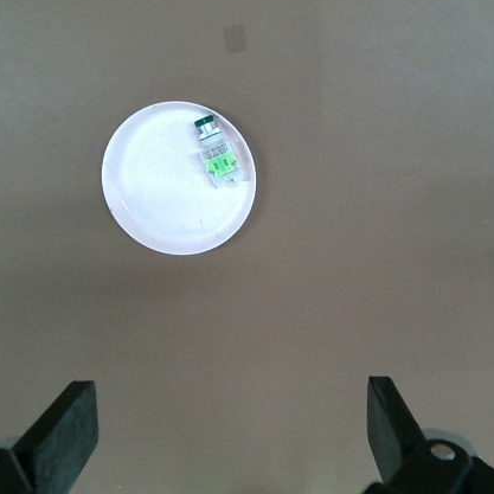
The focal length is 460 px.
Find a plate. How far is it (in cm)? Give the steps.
Position in the image: (164, 200)
Endpoints: (102, 178), (255, 178)
Size in pixels = 255 - 102 = 153 px
Real size ≈ 18.4 cm
Depth = focal length · real size / size in pixels = 460 · 18.4 / 153 = 55.3 cm
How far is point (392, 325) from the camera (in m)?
0.596
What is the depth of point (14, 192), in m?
0.570
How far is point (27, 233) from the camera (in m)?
0.580
